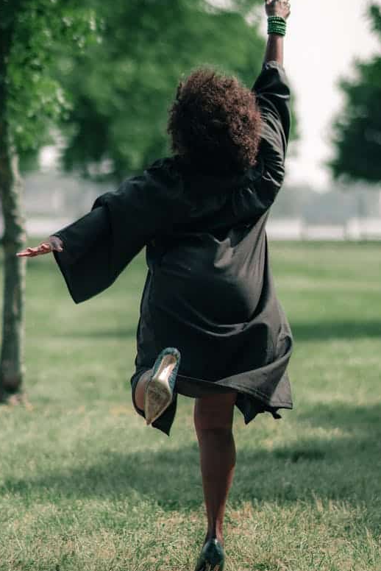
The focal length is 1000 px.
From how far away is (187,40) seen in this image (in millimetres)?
24683

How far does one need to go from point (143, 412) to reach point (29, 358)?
7.79 metres

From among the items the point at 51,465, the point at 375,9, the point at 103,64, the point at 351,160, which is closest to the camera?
the point at 51,465

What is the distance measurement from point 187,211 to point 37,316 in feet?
41.5

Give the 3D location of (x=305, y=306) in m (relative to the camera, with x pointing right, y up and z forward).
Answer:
(2.06, -0.38, 17.93)

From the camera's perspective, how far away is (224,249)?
4.06 meters

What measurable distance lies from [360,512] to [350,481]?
67 cm

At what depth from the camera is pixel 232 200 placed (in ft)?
13.5

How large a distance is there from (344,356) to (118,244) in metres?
7.80

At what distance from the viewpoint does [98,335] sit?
544 inches

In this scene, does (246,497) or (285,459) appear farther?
(285,459)

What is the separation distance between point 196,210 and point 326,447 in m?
3.32

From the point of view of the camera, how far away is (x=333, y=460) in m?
6.51

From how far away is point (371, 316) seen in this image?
16333 millimetres

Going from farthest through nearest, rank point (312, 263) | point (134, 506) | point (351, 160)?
point (351, 160) → point (312, 263) → point (134, 506)

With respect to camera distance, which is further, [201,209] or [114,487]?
[114,487]

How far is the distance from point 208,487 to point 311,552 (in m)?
0.69

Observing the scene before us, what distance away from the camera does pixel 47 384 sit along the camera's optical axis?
9.66 metres

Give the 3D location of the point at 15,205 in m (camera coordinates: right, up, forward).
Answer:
(-1.50, 0.68, 8.55)

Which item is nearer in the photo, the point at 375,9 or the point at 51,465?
the point at 51,465

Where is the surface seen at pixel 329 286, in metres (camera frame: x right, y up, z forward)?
(3.17, -0.02, 22.73)

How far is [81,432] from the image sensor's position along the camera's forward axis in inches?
292

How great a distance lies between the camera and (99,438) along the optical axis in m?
7.18
